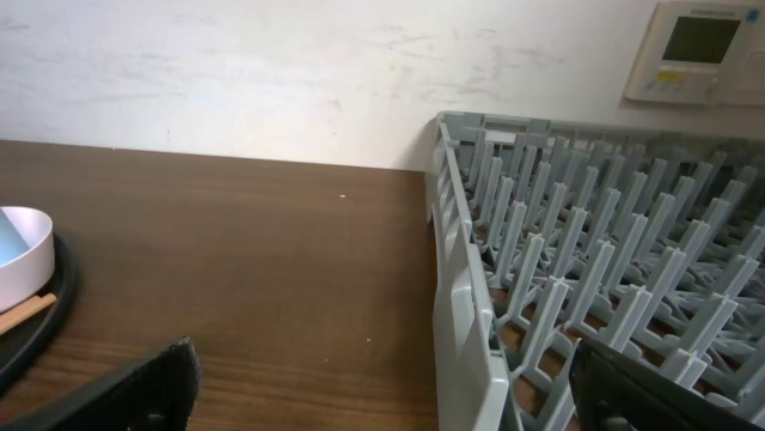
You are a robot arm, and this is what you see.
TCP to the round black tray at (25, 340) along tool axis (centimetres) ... 15
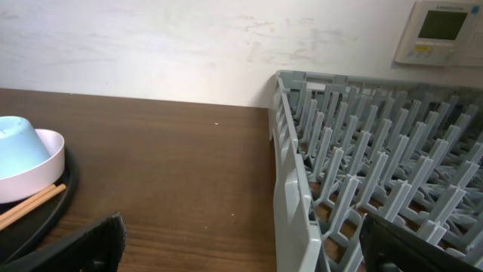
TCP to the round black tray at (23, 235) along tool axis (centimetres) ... 13
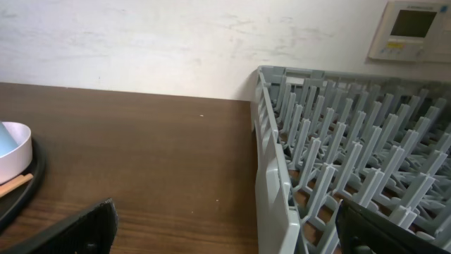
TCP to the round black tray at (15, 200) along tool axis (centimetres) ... 15
